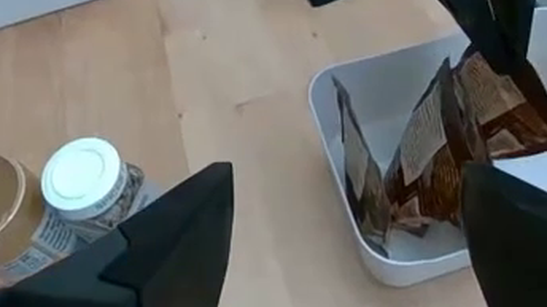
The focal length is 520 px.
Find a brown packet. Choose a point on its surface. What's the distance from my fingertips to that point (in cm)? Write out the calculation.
Where the fingertips would meet: pixel (347, 180), depth: about 10.9 cm
Brown packet: pixel (527, 128), depth: about 28.6 cm
Forward = object depth - fingertip depth = 28.6 - 10.9 = 17.7 cm
Right of the fingertips: about 11.8 cm
Down from the fingertips: about 0.1 cm
Total distance = sqrt(forward^2 + right^2 + down^2) = sqrt(17.7^2 + 11.8^2 + 0.1^2) = 21.3 cm
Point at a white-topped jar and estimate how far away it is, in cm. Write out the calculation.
Location: (93, 183)
Opposite edges: (63, 216), (120, 159)
Apparent span = sqrt((120 - 63)^2 + (216 - 159)^2) = 81 px
Real span: about 4.2 cm
Depth = focal length * real span / apparent span = 520 * 4.2 / 81 = 27.0 cm
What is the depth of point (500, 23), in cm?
27.0
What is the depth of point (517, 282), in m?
0.081
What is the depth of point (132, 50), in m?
0.477
